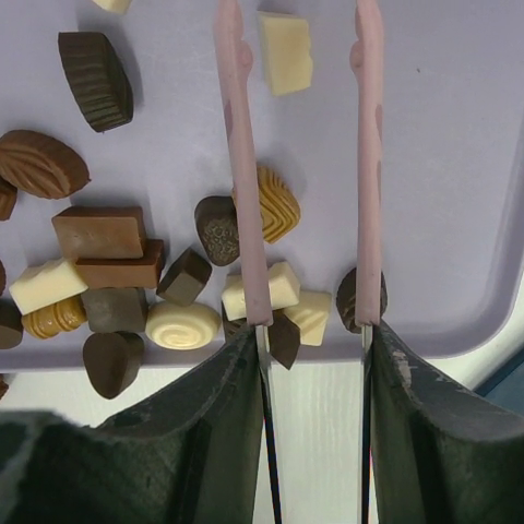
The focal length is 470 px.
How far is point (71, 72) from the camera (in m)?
0.167
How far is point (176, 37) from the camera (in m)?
0.183
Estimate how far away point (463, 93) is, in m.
0.199
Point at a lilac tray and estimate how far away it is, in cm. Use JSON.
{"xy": [479, 54], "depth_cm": 19.2}
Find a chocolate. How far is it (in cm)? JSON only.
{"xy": [94, 71], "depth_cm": 16.9}
